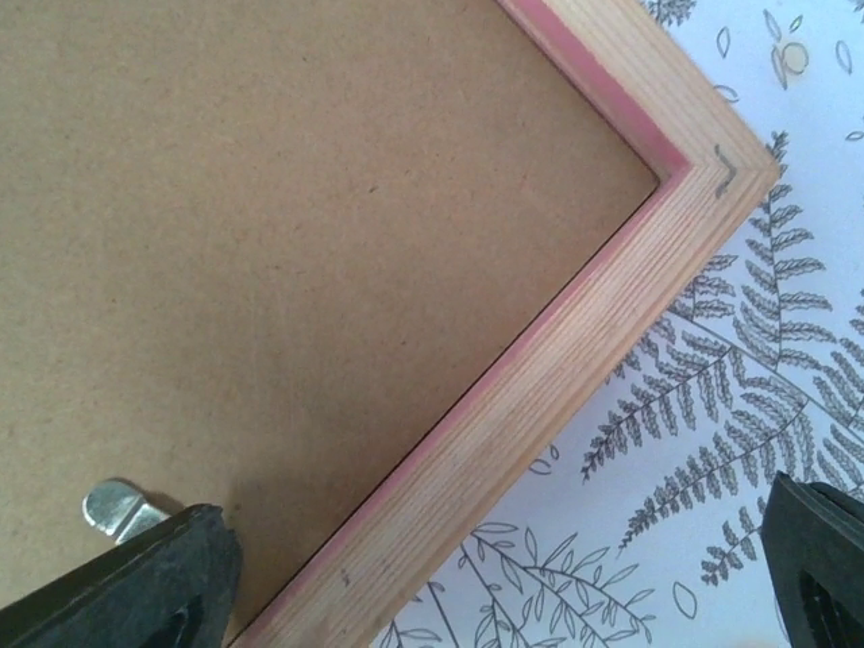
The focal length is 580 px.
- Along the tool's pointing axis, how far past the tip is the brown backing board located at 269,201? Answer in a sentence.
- For the fingertips to be even with the brown backing board located at 269,201, the arm must advance 31 mm.
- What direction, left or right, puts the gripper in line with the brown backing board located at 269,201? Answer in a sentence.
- The lateral correction needed for the brown backing board located at 269,201 is to the left.
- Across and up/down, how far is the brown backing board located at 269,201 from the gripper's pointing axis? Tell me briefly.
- Shift 42 mm left and 48 mm up.
